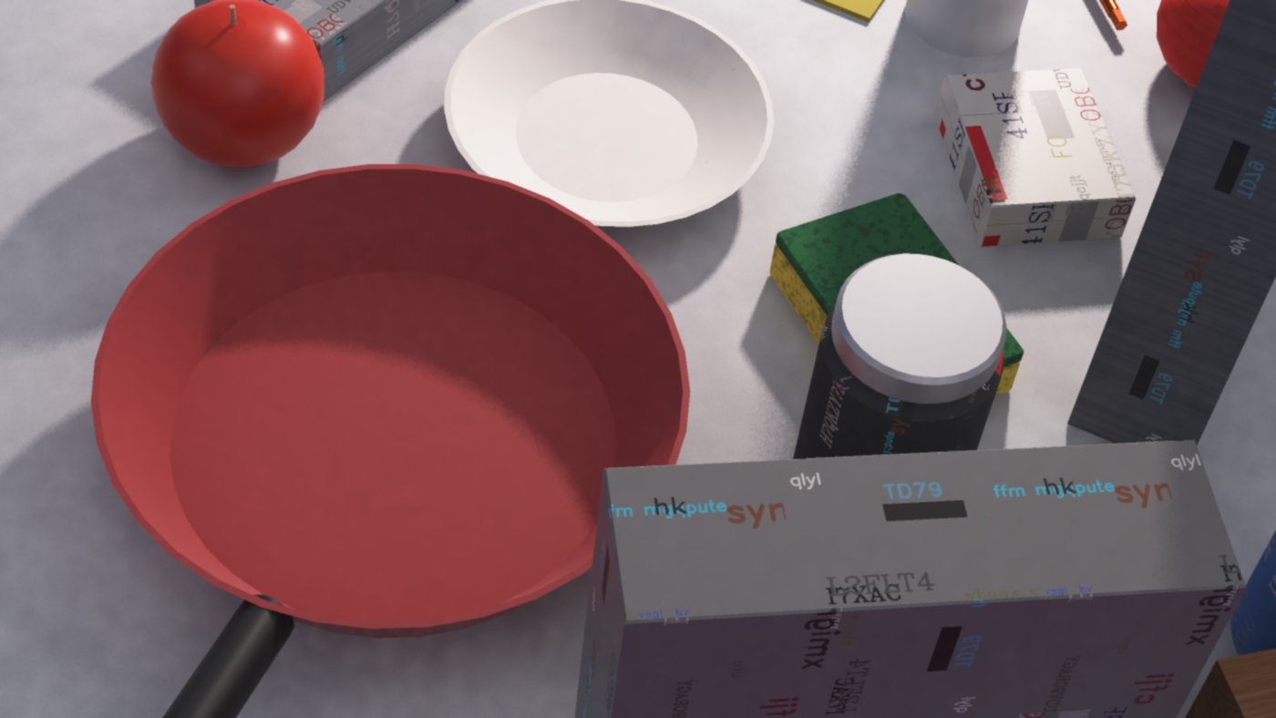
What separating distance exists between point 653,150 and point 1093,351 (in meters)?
0.225

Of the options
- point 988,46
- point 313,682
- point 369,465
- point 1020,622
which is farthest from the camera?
point 988,46

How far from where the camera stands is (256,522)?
87.0 centimetres

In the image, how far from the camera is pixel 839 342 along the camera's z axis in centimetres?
79.4

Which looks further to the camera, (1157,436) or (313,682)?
(1157,436)

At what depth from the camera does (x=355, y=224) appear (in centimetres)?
95.0

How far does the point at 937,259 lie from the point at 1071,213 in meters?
0.204

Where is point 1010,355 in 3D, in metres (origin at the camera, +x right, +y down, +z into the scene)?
(0.160, -0.001, 0.928)

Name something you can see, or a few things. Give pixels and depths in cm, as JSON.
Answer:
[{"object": "pan", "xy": [380, 405], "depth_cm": 91.3}]

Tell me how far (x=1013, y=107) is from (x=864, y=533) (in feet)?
1.272

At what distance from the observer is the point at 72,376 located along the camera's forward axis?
0.914 meters

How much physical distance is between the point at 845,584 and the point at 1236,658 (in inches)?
7.52

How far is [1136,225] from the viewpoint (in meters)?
1.023

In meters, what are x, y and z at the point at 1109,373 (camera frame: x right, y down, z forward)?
(0.199, 0.006, 0.908)

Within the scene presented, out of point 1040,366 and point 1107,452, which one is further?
point 1040,366

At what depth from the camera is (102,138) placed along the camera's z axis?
100.4 centimetres

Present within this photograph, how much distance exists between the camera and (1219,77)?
2.555 feet

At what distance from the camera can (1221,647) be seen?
875mm
